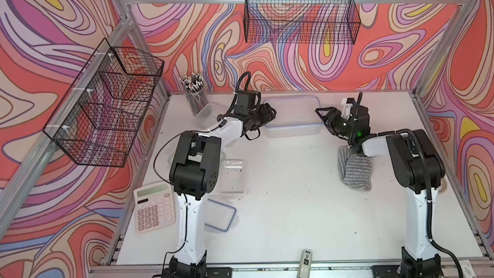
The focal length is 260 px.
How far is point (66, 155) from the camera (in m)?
0.66
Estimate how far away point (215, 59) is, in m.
1.14
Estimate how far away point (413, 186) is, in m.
0.59
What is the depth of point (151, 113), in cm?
115.1
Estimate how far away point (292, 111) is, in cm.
103.3
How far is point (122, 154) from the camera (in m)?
0.66
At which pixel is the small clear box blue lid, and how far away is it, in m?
(231, 182), 0.949 m
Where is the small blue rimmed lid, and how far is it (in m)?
(217, 216), 0.872 m
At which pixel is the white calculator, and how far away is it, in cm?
(153, 206), 86.3 cm
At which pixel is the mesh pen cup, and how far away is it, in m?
(193, 83), 1.007 m
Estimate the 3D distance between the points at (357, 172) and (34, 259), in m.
0.90
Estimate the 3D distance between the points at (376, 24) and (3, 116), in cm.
110.4
